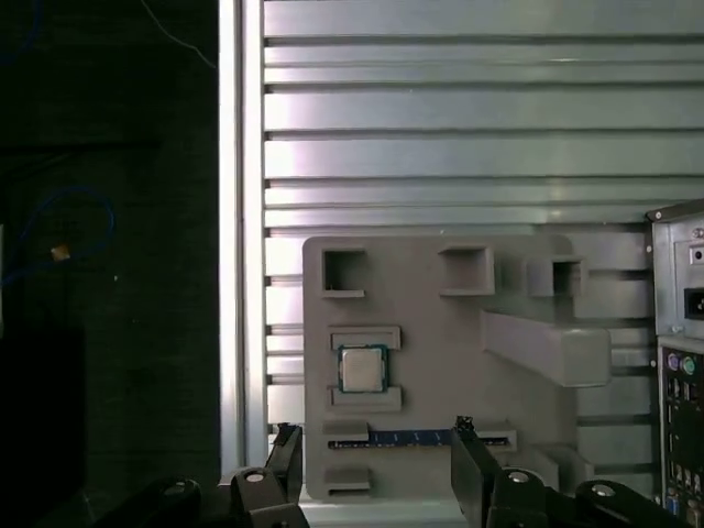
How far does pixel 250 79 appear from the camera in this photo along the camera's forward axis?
1.181 ft

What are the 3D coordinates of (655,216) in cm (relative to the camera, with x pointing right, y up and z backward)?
(24.4, 4.3, -34.7)

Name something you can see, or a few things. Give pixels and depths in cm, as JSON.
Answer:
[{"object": "cpu", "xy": [360, 369], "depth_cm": 33.3}, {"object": "blue-edged strip", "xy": [407, 439], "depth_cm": 32.9}, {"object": "grey plate", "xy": [440, 331], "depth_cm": 34.8}]

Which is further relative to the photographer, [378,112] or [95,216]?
[95,216]

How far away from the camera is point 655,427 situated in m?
0.35

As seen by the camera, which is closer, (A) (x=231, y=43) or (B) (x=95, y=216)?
(A) (x=231, y=43)

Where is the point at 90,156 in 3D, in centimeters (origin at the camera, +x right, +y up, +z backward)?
(-73.9, 31.8, -121.6)

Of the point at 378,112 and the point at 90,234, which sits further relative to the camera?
the point at 90,234

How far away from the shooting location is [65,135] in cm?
121.5

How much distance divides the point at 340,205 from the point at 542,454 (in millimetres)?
251

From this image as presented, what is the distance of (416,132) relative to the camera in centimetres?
36.1

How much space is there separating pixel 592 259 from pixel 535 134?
0.11 meters

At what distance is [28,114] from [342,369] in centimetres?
136.3

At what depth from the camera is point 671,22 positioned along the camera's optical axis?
1.203ft

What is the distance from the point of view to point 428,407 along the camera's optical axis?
0.35 metres

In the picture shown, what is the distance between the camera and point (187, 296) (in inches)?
47.22

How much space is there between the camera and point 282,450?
0.13m

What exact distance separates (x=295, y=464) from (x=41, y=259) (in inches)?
54.10
